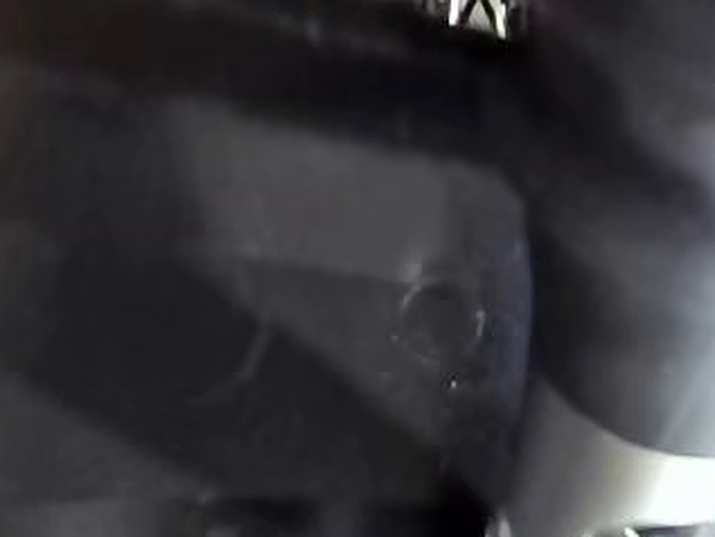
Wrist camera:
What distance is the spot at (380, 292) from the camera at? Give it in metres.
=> 0.117
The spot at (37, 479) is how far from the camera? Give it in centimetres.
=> 13.6
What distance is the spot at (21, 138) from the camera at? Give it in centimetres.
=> 12.9
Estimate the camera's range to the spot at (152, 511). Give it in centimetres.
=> 13.0
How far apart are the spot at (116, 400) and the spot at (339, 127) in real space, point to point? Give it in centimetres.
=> 6.2
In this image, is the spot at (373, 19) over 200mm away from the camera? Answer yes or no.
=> No.
